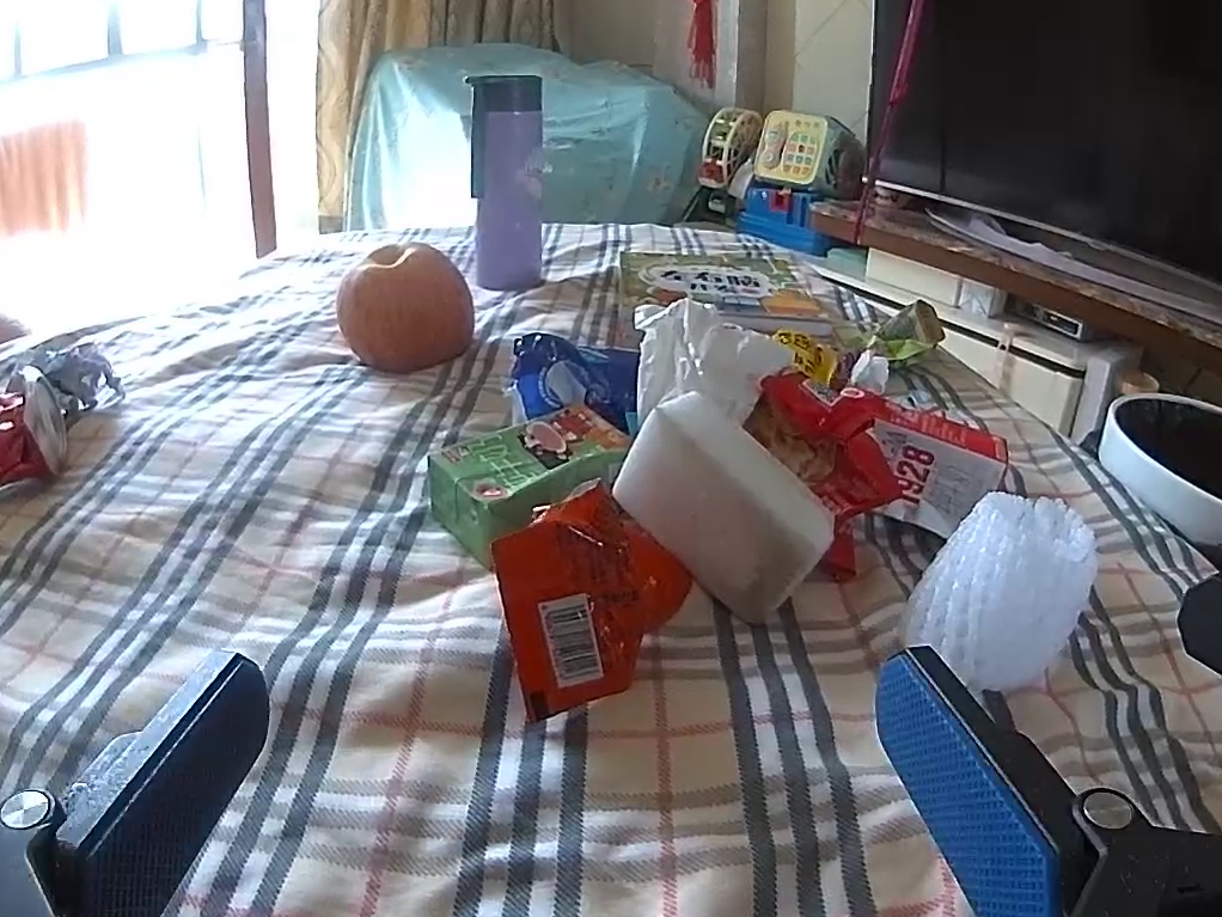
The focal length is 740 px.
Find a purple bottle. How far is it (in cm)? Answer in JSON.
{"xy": [506, 107], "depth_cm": 59.5}
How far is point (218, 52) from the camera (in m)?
3.185
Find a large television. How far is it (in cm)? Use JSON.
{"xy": [1117, 80], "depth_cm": 101.3}
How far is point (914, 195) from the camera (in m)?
1.547
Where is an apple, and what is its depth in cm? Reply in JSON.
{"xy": [407, 312], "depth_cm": 46.5}
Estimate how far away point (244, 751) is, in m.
0.093
